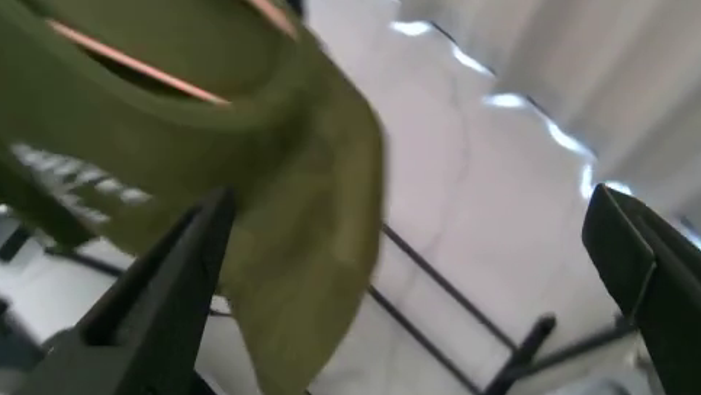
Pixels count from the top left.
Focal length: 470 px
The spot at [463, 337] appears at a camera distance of 1.08 m.
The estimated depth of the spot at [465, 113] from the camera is 1.44 m.
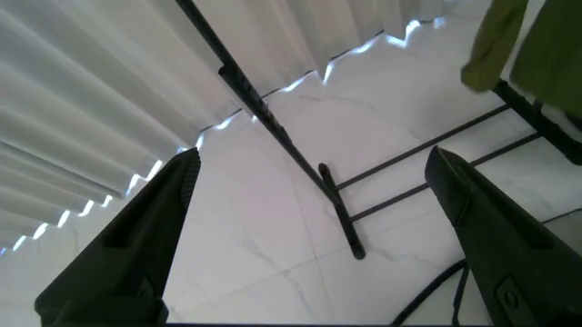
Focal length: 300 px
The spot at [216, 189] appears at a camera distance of 1.44 m.
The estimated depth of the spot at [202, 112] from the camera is 1.56 m.
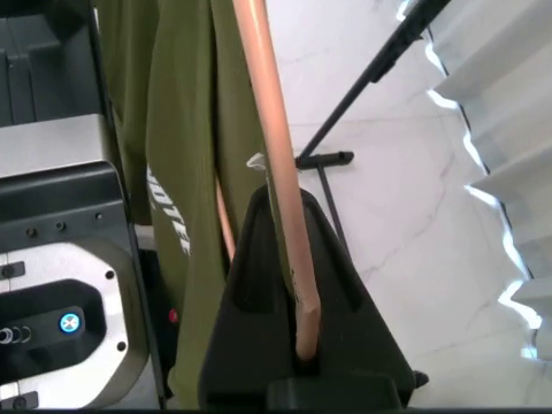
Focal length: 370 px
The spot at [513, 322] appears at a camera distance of 1.31 m.
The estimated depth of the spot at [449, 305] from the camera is 1.25 m.
